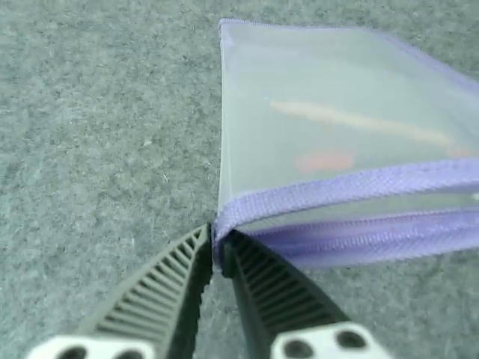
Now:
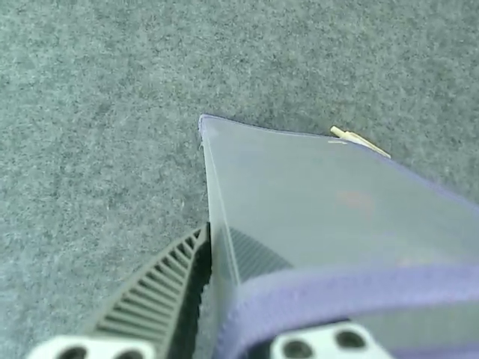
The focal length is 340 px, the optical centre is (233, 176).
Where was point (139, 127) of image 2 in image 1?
[58, 174]
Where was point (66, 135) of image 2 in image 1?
out of view
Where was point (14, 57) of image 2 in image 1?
out of view
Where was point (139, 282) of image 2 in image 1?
on the gripper
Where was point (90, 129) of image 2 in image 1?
[3, 195]
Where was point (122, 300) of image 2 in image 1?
on the gripper
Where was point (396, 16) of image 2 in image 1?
out of view
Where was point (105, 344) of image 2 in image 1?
on the gripper
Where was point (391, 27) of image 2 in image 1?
out of view
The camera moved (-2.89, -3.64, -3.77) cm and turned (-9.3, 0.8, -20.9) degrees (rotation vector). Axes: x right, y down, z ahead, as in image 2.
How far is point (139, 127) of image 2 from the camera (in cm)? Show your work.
Same point in image 1: (58, 174)
Lens distortion: small
Corrected for the turn = (58, 174) rotated by (9.3, -0.8, 20.9) degrees = (70, 53)
Shift in y = 53 - 127 = -74 px
Pixels from centre = 53 - 176 = -123 px
Depth = (focal length · move down - pixels from centre · move ahead) / shift = (340 · (-3.64) - (-123) · (-3.77)) / (-74) = (-1237.6 - 463.71) / (-74) = -1701.31 / (-74) = 23.0 cm
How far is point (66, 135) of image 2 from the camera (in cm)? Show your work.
Same point in image 1: out of view, so can't triangulate
Estimated depth ≈ 22.2 cm
